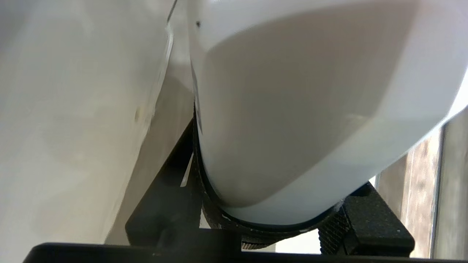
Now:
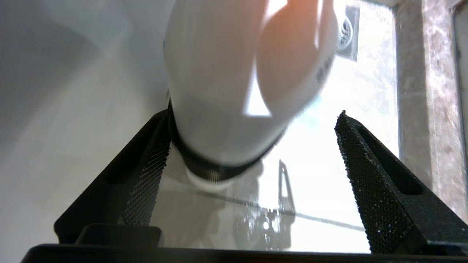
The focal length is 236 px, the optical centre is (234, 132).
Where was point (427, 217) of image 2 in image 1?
on the gripper
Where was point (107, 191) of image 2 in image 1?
on the gripper
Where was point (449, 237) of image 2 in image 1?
on the gripper
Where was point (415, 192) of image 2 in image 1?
on the gripper
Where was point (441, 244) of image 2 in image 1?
on the gripper
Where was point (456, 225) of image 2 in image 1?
on the gripper
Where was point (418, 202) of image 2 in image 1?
on the gripper
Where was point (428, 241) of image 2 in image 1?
on the gripper
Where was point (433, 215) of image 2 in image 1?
on the gripper
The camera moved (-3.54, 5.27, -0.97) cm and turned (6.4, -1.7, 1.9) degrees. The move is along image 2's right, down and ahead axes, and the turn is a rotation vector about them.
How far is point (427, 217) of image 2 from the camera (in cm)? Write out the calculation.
Same point in image 1: it moves with the camera, so can't triangulate
Depth ≈ 6.9 cm
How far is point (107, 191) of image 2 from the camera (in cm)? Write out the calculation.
Same point in image 1: it moves with the camera, so can't triangulate
Depth ≈ 7.2 cm
